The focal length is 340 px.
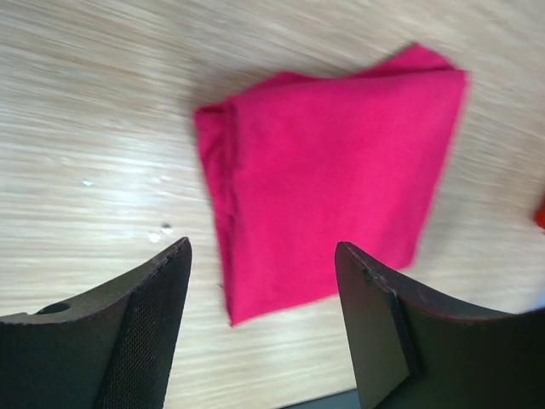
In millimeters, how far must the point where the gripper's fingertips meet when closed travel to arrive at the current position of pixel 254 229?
111

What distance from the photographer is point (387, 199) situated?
31.1 cm

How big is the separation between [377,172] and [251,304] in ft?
0.524

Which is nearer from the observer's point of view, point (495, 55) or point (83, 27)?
point (83, 27)

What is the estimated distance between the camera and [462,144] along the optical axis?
341 mm

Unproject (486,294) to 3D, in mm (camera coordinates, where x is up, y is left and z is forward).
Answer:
(-145, -353, 547)

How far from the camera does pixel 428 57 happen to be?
0.263 m

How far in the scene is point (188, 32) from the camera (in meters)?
0.191

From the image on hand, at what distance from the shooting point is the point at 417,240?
35.0 centimetres

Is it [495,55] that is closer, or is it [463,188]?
[495,55]

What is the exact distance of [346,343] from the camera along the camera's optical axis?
0.430 metres

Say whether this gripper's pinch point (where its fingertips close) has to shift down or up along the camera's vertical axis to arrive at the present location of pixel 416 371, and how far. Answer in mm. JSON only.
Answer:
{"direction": "down", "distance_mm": 17}

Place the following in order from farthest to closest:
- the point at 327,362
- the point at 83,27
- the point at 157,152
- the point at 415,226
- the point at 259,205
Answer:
the point at 327,362, the point at 415,226, the point at 259,205, the point at 157,152, the point at 83,27

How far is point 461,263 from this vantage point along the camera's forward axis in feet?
1.509

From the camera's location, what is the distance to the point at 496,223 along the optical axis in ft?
1.469

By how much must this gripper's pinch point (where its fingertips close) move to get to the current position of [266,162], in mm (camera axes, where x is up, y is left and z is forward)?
(49, 2, 82)

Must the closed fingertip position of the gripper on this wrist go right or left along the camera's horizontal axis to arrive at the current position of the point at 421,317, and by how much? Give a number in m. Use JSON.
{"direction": "right", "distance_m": 0.034}

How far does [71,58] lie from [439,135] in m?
0.281

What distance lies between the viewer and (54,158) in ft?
0.629

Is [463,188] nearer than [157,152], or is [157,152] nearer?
[157,152]

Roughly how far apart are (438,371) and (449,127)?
0.912 ft

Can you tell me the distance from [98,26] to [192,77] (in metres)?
0.054

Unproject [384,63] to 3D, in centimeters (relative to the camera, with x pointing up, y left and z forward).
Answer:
(10.9, -8.5, 25.4)

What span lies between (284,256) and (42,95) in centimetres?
20.2

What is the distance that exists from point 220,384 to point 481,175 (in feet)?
1.233

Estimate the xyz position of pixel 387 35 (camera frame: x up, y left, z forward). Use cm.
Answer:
(12.7, -8.5, 24.6)

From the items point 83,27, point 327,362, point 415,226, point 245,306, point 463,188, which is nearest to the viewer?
point 83,27
